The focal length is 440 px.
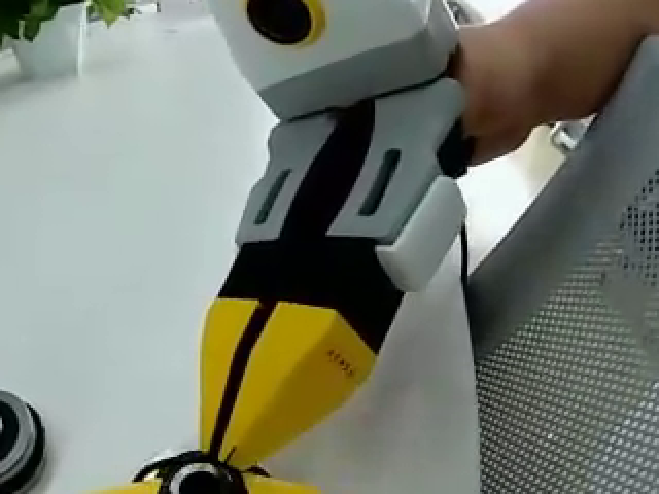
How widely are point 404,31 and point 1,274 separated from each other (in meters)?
0.237

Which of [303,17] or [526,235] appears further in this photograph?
[526,235]

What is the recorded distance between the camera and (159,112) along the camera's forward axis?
1.428 feet

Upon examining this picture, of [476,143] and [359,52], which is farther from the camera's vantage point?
[476,143]

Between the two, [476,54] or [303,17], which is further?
[476,54]

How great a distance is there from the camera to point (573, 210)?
0.206 metres

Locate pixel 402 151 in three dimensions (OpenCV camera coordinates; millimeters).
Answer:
(23, -28, 128)

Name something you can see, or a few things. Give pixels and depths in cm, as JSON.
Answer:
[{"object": "white pot", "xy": [52, 42], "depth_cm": 57.8}]

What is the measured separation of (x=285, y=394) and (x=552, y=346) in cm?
15.2

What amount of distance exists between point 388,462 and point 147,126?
37.7cm

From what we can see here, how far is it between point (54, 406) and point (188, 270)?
10.3 centimetres

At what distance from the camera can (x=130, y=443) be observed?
0.136 m

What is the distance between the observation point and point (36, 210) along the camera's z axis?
25.5 centimetres

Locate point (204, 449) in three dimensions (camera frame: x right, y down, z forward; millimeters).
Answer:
(-32, 56, 108)

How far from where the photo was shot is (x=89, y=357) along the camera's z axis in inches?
6.50

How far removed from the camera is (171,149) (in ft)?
1.157

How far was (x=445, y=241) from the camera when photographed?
0.400 ft

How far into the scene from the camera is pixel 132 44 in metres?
0.846
